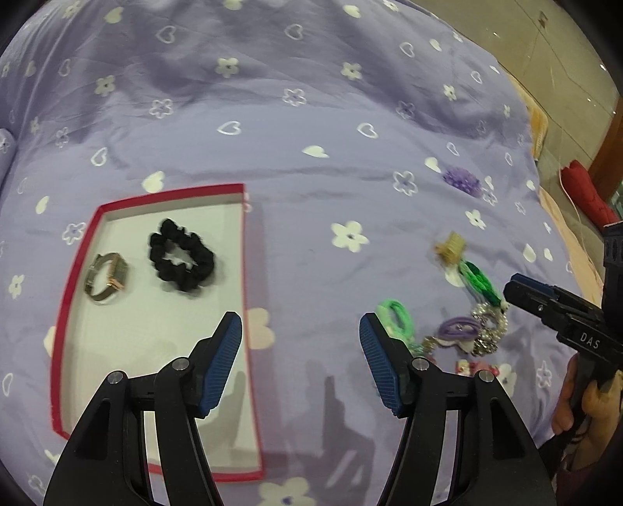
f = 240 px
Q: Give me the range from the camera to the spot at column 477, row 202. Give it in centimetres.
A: Approximately 33.4 cm.
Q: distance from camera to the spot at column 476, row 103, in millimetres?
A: Approximately 399 mm.
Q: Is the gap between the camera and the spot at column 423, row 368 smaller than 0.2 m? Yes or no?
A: yes
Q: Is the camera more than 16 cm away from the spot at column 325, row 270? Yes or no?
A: yes
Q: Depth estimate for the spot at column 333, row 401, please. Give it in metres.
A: Roughly 0.167 m from the viewpoint.
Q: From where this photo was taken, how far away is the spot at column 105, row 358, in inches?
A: That's 6.3 in.
